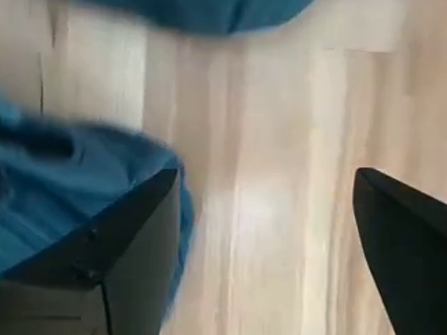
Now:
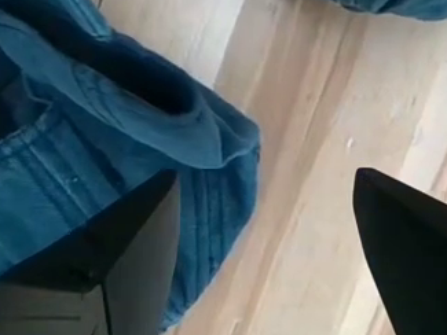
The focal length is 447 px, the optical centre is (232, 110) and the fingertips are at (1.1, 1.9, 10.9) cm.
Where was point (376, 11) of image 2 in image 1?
[226, 33]
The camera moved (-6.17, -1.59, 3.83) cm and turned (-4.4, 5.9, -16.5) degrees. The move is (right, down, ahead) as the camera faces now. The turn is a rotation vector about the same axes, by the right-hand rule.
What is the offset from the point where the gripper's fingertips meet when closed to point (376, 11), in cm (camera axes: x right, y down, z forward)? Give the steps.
Match in image 1: (226, 33)
Lens distortion: small
Corrected for the turn = (226, 33) rotated by (4.4, -5.9, 16.5) degrees = (208, -8)
Parallax in x = 208 - 376 = -168 px
Pixels from centre = 208 - 232 = -24 px
Depth = (focal length × move right - pixels from centre × move ahead) / parallax = (447 × (-6.17) - (-24) × 3.83) / (-168) = (-2757.99 - (-91.92)) / (-168) = -2666.07 / (-168) = 15.9 cm
Right of the camera = (x - centre x) × depth / focal length = (376 - 232) × 15.9 / 447 = 5.1 cm
Down from the camera = (y - centre y) × depth / focal length = (11 - 110) × 15.9 / 447 = -3.5 cm
From the fingertips = (right, down, depth) - fingertips = (5.1, -3.5, 15.9) - (1.1, 1.9, 10.9) = (4.0, -5.4, 5.0) cm
Would the fingertips close on that exact spot? no
